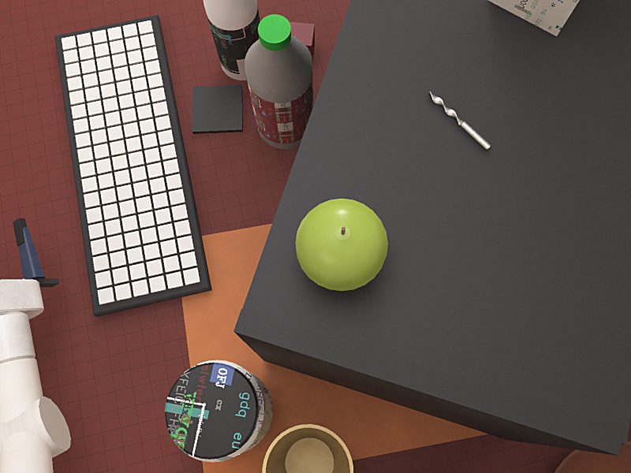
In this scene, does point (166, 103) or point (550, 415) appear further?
point (166, 103)

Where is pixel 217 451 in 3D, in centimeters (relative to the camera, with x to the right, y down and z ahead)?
(-8.3, 18.1, 53.2)

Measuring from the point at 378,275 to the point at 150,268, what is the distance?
0.337m

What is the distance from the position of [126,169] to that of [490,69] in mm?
432

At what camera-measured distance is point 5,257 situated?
721 millimetres

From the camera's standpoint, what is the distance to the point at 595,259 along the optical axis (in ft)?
1.486

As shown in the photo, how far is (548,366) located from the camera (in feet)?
1.421

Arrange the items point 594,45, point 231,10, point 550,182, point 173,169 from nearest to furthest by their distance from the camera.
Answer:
1. point 550,182
2. point 594,45
3. point 231,10
4. point 173,169

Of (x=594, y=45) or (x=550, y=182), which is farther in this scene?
(x=594, y=45)

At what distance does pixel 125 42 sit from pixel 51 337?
1.198ft

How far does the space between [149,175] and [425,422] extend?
0.412 meters

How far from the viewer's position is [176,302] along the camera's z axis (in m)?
0.706

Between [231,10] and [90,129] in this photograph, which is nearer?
[231,10]

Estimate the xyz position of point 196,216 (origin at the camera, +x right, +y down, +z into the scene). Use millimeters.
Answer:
(-135, -23, 720)

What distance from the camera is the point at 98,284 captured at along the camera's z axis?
694mm

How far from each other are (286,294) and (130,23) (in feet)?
1.650

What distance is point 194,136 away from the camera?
760 millimetres

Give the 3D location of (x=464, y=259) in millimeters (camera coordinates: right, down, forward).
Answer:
(107, 17, 454)

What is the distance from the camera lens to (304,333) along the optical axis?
43.9 cm

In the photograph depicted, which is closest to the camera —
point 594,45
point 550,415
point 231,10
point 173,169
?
point 550,415

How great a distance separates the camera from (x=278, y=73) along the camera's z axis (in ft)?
1.997

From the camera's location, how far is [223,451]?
20.96 inches

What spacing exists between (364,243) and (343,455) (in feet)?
0.877
